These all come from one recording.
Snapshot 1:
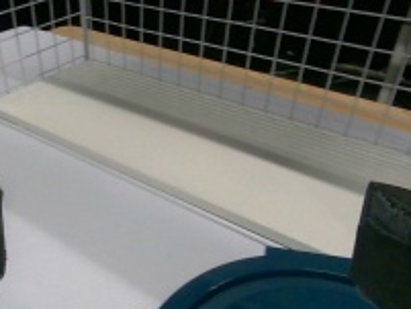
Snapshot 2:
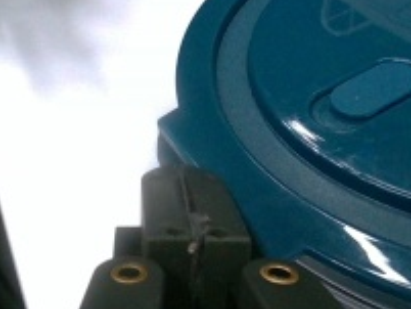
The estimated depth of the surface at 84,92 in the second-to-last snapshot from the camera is 46.7 cm.
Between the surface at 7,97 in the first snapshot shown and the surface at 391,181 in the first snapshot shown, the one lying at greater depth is the surface at 7,97 in the first snapshot shown.
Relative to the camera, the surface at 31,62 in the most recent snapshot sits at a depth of 25.1 cm.
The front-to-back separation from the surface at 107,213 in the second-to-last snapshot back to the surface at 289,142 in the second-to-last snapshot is 8.1 cm.
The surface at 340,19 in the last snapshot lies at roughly 13.2 cm from the camera.
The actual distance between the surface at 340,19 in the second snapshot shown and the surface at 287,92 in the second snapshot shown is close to 3.5 cm.
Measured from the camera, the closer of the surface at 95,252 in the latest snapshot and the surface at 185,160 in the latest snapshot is the surface at 185,160 in the latest snapshot.
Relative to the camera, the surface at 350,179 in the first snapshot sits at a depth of 36.5 cm.
